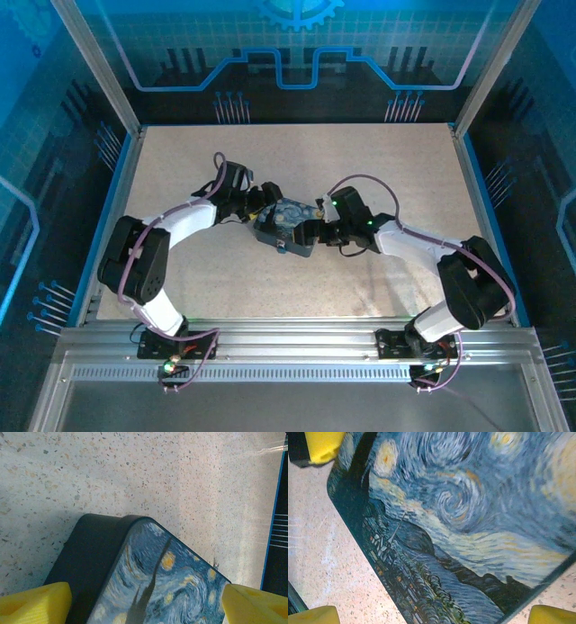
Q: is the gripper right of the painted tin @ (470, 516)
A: Nope.
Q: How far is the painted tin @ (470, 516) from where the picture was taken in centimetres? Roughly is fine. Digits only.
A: 9
